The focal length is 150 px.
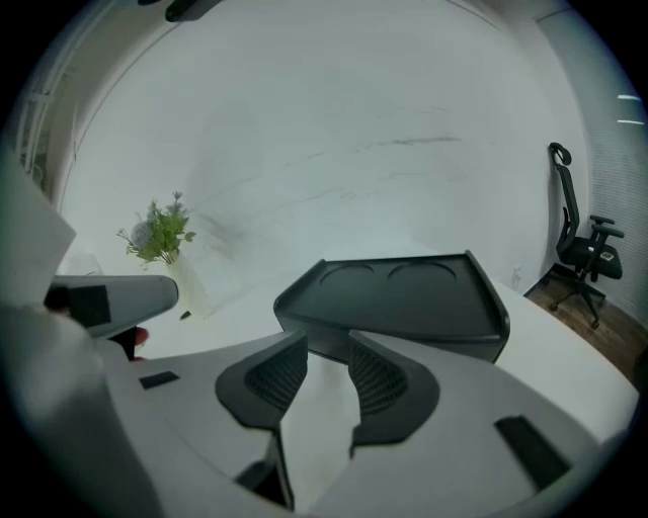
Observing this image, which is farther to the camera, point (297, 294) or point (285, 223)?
point (285, 223)

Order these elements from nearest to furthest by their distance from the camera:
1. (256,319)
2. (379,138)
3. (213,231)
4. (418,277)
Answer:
(418,277), (256,319), (379,138), (213,231)

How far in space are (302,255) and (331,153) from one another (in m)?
0.299

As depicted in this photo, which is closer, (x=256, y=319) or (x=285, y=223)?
(x=256, y=319)

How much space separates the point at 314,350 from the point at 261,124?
0.529 metres

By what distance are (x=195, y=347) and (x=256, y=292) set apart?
0.692 feet

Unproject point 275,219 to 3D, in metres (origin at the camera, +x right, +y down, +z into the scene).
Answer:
(-0.144, -0.108, 0.412)

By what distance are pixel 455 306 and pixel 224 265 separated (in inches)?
22.09

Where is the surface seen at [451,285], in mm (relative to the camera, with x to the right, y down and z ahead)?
(131, 30, 135)

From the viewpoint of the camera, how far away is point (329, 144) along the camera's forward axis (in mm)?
356

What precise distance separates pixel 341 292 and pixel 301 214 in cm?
29.1

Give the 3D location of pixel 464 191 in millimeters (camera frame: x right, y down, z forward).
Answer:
(484, -232, 409)

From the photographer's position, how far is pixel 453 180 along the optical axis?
0.397 metres

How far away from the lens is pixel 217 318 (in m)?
0.337

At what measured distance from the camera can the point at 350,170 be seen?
0.382 m

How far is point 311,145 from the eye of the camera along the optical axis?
1.163 feet

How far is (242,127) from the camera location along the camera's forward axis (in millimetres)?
321

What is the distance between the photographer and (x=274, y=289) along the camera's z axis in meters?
0.407

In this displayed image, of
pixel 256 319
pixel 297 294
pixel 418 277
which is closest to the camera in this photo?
pixel 418 277

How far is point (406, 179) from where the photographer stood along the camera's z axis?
395 millimetres

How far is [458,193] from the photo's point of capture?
0.412 metres

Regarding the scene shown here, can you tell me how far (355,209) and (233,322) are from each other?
1.411 feet

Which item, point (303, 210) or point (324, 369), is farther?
point (303, 210)
